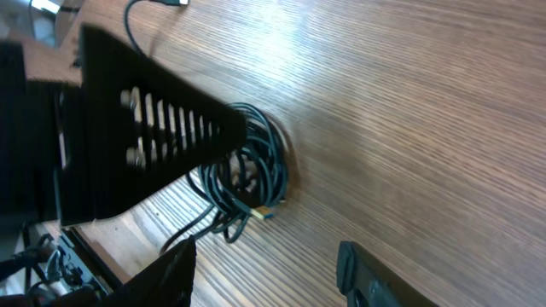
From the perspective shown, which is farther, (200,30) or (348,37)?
(200,30)

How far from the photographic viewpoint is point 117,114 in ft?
0.326

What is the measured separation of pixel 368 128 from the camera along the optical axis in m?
0.245

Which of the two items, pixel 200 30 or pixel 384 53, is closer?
pixel 384 53

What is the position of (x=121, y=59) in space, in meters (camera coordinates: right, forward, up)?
(-0.053, 0.098, 0.033)

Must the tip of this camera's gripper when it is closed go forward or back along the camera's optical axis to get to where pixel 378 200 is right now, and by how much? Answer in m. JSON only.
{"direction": "forward", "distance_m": 0.146}

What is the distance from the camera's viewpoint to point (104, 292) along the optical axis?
0.393 m

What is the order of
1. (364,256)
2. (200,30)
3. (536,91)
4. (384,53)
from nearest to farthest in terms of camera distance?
(364,256)
(536,91)
(384,53)
(200,30)

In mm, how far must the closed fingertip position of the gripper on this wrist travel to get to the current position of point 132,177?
58

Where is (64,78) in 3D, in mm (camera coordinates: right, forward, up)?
(-366, 487, 131)

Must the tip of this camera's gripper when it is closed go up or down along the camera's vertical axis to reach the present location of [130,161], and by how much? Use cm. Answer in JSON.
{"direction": "up", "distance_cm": 3.1}

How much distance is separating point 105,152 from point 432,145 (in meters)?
0.227

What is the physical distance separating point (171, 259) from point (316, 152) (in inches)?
8.21

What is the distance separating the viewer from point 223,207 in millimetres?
288

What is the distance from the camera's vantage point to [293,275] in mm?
279

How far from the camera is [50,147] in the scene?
9.7cm

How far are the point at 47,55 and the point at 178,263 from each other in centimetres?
62.8

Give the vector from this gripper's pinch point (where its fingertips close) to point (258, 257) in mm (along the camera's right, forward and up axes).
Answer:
(-13, 204, -78)

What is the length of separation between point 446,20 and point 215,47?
0.234 m

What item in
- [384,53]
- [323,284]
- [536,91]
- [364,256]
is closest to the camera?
[364,256]

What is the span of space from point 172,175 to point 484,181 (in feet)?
0.724

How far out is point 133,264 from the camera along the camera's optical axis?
1.306 ft

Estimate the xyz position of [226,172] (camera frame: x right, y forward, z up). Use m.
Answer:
(-0.046, 0.290, -0.021)

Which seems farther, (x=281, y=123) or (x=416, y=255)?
(x=281, y=123)

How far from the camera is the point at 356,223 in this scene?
0.820 feet

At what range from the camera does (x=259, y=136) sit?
11.26 inches

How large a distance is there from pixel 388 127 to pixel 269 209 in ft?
0.455
